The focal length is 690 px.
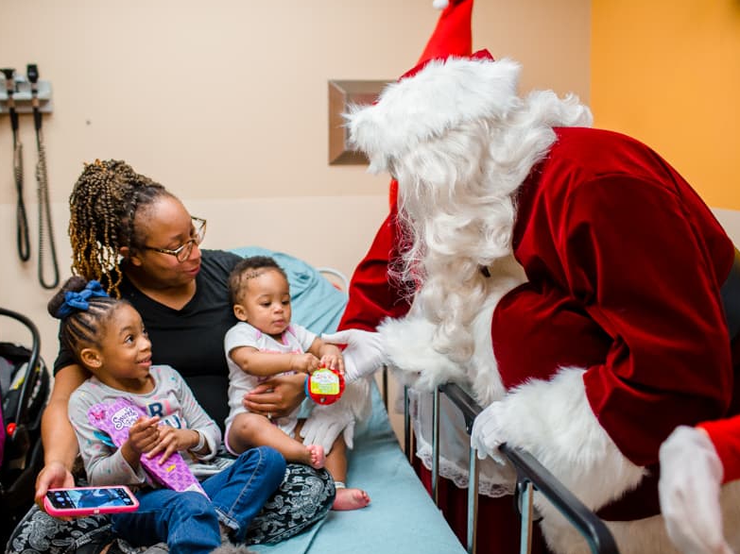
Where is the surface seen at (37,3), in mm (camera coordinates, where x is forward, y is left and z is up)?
(2842, 1372, 1130)

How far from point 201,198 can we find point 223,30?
727 millimetres

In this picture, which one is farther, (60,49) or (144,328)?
(60,49)

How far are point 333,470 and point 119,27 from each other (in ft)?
6.88

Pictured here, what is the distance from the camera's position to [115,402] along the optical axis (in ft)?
5.61

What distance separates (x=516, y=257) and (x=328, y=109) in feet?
6.01

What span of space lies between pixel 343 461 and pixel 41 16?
2240mm

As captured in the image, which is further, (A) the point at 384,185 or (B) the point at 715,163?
(A) the point at 384,185

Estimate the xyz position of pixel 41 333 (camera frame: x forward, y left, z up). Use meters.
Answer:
(3.04, 1.45, -0.25)

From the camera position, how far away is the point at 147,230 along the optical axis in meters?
1.90

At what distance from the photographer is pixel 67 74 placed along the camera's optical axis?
290 centimetres

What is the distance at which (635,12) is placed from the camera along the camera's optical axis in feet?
9.07

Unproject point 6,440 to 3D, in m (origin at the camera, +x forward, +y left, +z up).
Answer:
(2.01, 1.06, -0.48)

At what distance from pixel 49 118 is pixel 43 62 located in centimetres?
23

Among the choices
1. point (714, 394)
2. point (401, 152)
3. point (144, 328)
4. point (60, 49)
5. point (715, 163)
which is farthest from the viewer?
point (60, 49)

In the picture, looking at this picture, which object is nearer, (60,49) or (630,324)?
(630,324)

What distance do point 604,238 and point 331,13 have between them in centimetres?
221

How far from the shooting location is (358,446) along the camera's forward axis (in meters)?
2.19

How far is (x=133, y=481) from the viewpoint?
5.31 ft

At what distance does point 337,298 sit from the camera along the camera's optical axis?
2678mm

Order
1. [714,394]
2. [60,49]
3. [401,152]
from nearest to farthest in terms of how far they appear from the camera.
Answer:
[714,394], [401,152], [60,49]

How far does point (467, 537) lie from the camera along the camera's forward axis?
1.78 meters

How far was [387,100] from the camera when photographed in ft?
5.00
